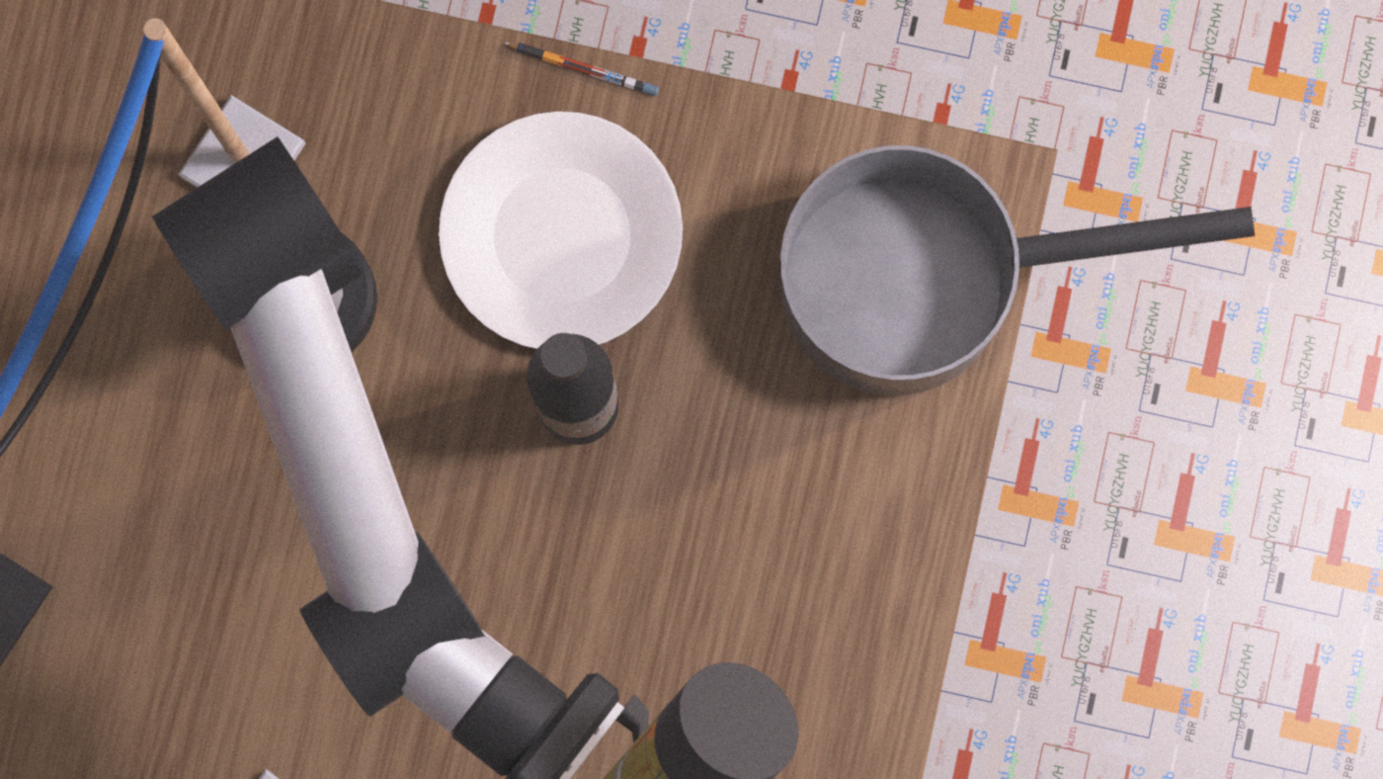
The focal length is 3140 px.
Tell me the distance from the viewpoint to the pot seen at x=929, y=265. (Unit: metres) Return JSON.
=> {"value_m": 2.33}
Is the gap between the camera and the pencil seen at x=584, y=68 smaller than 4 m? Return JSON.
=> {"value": true}
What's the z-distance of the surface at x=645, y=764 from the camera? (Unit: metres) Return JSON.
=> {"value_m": 1.87}
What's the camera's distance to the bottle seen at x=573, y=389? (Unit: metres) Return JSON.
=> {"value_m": 2.14}
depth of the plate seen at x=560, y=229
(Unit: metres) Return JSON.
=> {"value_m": 2.33}
